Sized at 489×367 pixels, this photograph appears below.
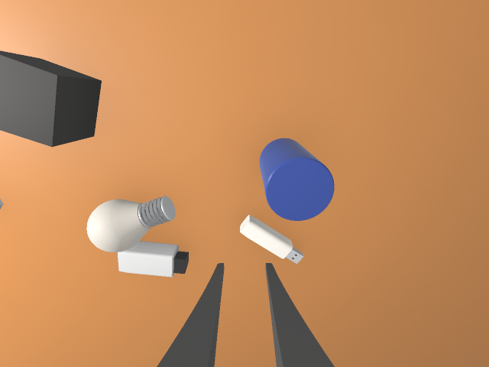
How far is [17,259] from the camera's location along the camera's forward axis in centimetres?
18.5

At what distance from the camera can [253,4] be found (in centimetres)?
12.7

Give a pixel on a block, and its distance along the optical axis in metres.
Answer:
(45, 100), 0.111 metres

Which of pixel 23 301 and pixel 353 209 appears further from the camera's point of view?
pixel 23 301

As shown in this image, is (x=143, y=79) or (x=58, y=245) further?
(x=58, y=245)

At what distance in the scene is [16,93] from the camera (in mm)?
110

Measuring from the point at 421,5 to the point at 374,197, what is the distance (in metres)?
0.113

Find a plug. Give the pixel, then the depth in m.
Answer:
(270, 239), 0.164 m

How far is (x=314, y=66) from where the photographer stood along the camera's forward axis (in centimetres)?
13.7

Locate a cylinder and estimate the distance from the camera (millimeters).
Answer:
[295, 180], 105 millimeters

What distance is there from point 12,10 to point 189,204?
0.146 metres

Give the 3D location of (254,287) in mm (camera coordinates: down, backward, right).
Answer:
(87, -194, 9)

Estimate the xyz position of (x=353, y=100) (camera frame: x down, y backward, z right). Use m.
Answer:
(-0.051, -0.144, 0.067)

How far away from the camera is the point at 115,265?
0.187 meters

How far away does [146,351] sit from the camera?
221 millimetres

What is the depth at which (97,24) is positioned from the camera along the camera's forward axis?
0.130 meters

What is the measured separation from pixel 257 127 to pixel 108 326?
0.218 meters

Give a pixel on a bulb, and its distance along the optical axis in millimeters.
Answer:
(127,222), 142 millimeters

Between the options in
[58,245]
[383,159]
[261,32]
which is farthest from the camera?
[58,245]

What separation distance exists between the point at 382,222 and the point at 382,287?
0.206 feet

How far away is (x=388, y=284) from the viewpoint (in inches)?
7.58
